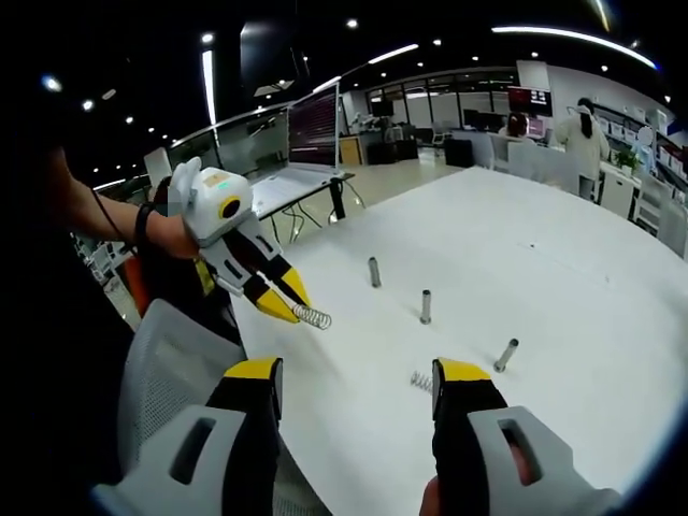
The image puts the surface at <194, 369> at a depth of 0.221 m.
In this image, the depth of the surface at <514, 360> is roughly 0.224 m.
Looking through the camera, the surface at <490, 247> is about 0.430 m away.
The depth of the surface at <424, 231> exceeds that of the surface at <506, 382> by 0.328 m.
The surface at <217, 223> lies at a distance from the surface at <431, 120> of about 6.025 m.
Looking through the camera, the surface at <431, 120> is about 4.628 m away.
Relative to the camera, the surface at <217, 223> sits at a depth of 0.191 m.
